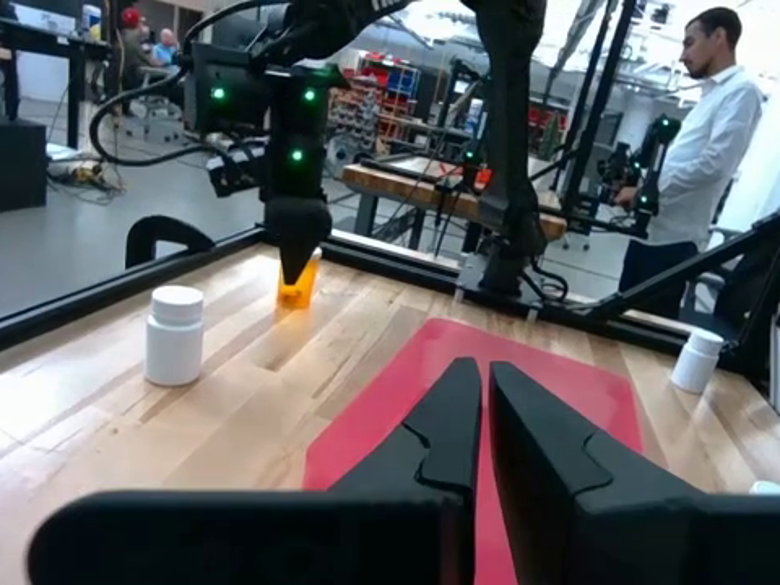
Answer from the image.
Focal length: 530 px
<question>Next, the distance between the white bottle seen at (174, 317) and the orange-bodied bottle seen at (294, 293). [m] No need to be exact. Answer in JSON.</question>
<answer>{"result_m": 0.21}</answer>
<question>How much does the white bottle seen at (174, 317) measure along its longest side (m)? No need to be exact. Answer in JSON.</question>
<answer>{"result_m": 0.08}</answer>
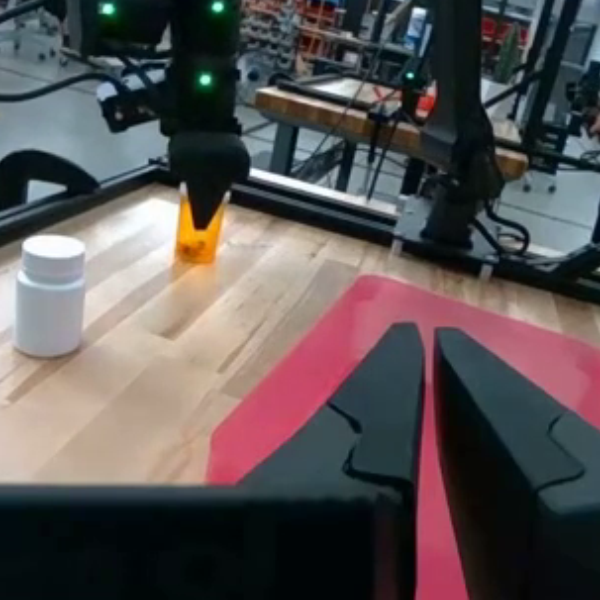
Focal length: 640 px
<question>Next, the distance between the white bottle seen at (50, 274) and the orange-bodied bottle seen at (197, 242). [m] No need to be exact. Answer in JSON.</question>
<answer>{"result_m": 0.21}</answer>
